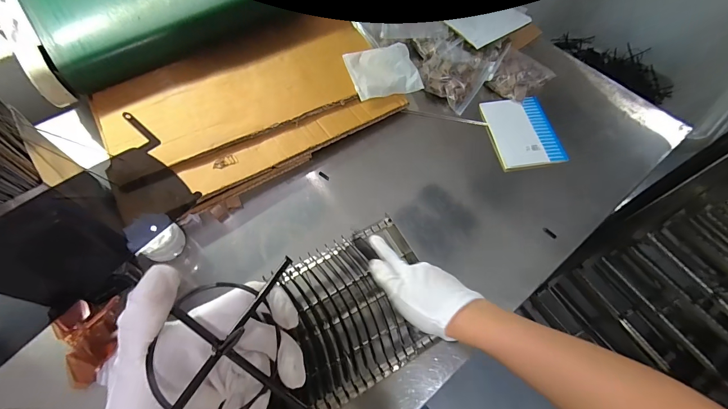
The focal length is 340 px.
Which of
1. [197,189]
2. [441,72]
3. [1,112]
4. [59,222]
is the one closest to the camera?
[1,112]

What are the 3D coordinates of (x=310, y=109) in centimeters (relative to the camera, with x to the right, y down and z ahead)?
(-10.9, -19.2, 68.3)

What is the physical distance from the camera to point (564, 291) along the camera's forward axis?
99.6 cm

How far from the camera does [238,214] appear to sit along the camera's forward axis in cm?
60.2

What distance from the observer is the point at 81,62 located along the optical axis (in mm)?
632

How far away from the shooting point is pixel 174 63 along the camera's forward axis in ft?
2.437

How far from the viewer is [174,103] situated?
0.660 m

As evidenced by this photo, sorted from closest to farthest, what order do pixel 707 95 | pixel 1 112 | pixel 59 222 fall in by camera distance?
pixel 1 112 < pixel 59 222 < pixel 707 95

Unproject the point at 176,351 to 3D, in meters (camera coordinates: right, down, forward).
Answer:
(-0.122, 0.096, 0.219)

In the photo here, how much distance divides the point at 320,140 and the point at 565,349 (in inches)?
19.77

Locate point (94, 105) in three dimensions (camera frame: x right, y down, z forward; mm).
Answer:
(-540, -199, 674)

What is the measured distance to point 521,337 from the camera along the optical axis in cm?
33.9

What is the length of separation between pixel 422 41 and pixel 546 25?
1614 millimetres

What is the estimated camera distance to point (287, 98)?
0.696m

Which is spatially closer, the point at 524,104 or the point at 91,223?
the point at 91,223

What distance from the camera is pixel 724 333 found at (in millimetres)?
699

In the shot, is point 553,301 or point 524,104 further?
point 553,301

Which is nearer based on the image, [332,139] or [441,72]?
[332,139]

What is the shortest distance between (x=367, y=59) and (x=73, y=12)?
0.597 meters

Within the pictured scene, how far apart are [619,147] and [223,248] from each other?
2.549 ft

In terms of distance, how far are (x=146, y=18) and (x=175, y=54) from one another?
0.081 metres

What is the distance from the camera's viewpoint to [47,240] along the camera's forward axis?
46.6 centimetres

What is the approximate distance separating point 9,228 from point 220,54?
1.755ft
